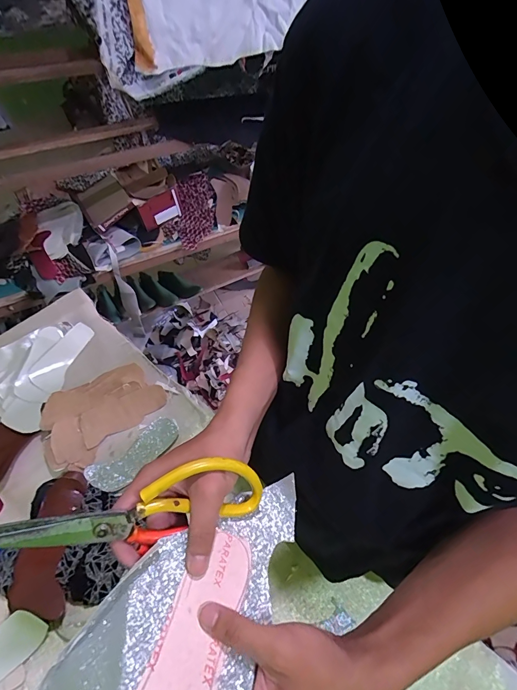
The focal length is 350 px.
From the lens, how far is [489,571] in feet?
0.934

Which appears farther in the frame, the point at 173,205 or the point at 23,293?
the point at 173,205

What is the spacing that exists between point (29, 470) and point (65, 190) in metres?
0.927

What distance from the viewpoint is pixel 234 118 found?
46.51 inches

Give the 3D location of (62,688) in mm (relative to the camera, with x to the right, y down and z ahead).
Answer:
(-126, 223, 225)

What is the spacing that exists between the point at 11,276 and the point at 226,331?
36.45 inches

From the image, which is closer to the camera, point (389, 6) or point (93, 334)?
point (389, 6)

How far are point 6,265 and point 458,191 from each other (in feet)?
3.875

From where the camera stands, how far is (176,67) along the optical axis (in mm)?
908

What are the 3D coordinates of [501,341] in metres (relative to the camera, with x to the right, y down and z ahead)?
(0.137, -0.001, 0.199)

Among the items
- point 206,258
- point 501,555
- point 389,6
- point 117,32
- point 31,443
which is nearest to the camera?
point 389,6

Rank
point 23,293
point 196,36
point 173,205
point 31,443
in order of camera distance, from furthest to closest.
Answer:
point 173,205 → point 23,293 → point 196,36 → point 31,443

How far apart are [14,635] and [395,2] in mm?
762

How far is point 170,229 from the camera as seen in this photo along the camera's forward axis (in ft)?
3.900

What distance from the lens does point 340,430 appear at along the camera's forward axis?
1.004ft

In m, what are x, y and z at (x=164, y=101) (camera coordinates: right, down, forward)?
(-0.298, -0.771, 1.155)

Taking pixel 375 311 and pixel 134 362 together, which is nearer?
pixel 375 311

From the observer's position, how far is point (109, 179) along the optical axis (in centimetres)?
118.8

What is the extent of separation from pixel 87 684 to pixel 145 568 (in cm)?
6.9

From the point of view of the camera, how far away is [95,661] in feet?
0.757

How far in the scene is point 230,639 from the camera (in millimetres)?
236

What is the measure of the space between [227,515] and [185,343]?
1.445 metres

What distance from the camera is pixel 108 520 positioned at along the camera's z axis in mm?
270
